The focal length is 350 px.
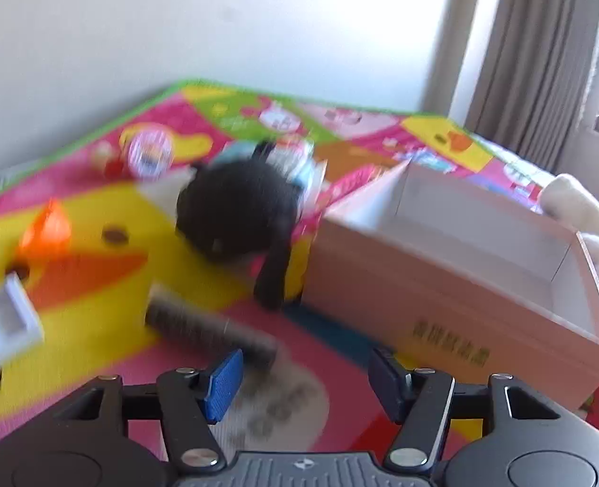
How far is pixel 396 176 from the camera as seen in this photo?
1.110 ft

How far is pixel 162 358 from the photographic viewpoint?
0.19m

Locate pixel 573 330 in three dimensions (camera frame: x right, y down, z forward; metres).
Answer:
(0.156, 0.046, 0.152)

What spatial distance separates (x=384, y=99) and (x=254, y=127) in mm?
620

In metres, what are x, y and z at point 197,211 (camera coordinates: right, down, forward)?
(-0.072, -0.023, 0.243)

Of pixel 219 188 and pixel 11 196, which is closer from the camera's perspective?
pixel 219 188

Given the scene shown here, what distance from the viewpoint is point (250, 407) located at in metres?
0.18

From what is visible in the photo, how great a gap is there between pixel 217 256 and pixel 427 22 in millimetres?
1113

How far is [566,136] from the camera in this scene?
1317 mm

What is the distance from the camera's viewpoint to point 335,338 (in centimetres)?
23.1

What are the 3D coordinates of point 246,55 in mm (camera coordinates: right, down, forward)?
(-105, -376, 628)

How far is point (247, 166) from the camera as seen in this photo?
247 millimetres

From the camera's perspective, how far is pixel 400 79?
3.309 ft

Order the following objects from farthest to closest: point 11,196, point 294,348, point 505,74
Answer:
point 505,74 → point 11,196 → point 294,348

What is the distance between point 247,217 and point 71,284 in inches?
5.55

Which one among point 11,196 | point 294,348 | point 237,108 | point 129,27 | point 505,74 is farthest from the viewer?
point 505,74

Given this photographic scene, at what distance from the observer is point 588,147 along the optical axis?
1.30 meters

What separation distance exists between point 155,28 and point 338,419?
60.7cm

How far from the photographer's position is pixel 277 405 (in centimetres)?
18.1

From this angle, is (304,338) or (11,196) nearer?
(304,338)

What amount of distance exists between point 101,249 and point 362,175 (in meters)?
0.34

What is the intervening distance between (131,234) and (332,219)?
17.8 cm

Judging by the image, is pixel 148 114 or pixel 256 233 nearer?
pixel 256 233
